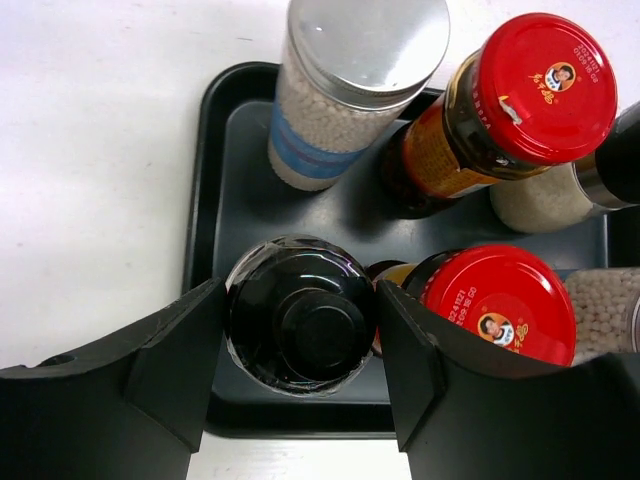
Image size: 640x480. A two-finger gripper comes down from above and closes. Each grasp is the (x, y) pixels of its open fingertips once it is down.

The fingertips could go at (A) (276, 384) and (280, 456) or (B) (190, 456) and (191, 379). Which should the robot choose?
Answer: A

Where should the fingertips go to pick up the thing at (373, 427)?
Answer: [[299, 449], [304, 390]]

